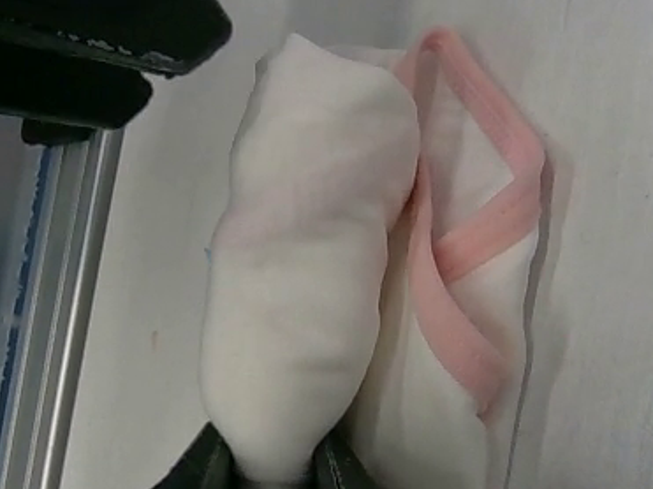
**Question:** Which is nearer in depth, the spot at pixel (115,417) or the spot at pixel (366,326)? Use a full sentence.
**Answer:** Looking at the spot at pixel (115,417) and the spot at pixel (366,326), the camera sits closer to the spot at pixel (366,326).

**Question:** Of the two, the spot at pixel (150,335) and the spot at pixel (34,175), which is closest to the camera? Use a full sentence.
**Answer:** Between the spot at pixel (150,335) and the spot at pixel (34,175), the lens is nearest to the spot at pixel (150,335).

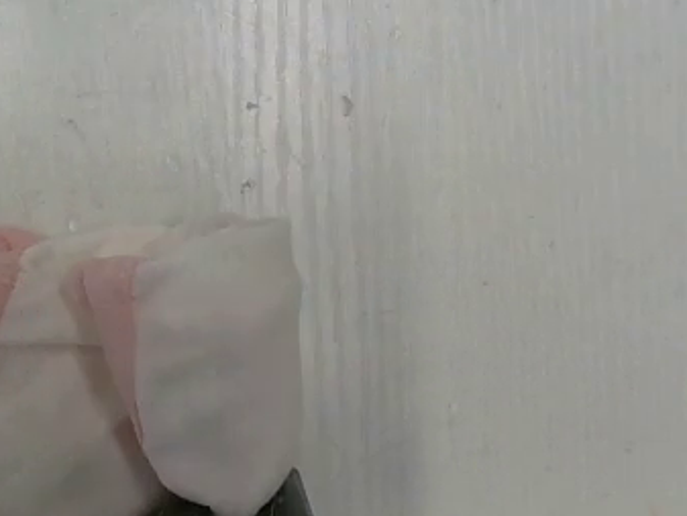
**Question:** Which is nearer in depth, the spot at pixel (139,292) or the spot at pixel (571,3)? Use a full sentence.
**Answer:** Looking at the spot at pixel (139,292) and the spot at pixel (571,3), the camera sits closer to the spot at pixel (139,292).

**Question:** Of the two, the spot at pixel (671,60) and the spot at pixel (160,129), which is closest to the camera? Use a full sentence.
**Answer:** Between the spot at pixel (671,60) and the spot at pixel (160,129), the lens is nearest to the spot at pixel (160,129).

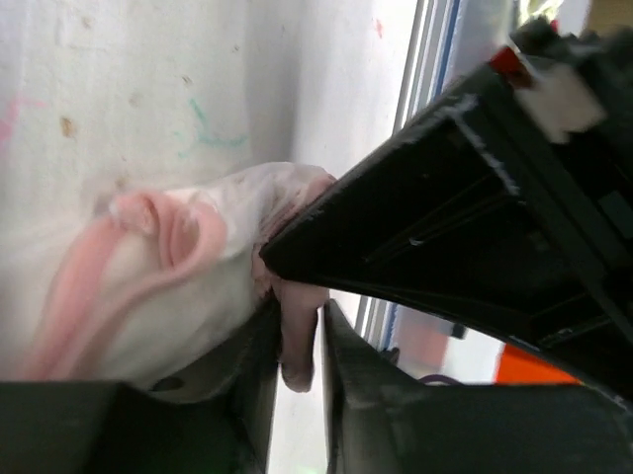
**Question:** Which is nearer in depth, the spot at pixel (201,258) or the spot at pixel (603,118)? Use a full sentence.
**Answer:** Looking at the spot at pixel (201,258) and the spot at pixel (603,118), the camera sits closer to the spot at pixel (603,118).

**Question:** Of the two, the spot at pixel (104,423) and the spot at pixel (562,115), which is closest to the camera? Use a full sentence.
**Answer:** Between the spot at pixel (104,423) and the spot at pixel (562,115), the lens is nearest to the spot at pixel (104,423).

